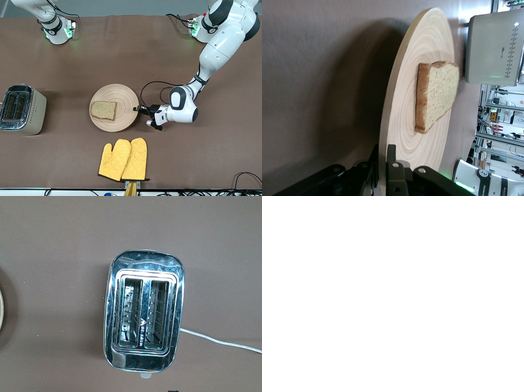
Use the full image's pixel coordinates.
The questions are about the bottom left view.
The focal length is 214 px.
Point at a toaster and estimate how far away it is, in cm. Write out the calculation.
Location: (144, 317)
Edge pixels: (138, 371), (148, 250)
Apparent size = sqrt((148 - 138)^2 + (371 - 250)^2) = 121 px
Physical size ≈ 24.5 cm
Distance = focal length * physical size / apparent size = 214 * 24.5 / 121 = 43.3 cm
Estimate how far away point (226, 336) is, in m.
0.62
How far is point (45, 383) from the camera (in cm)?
63.5
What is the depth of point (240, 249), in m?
0.58
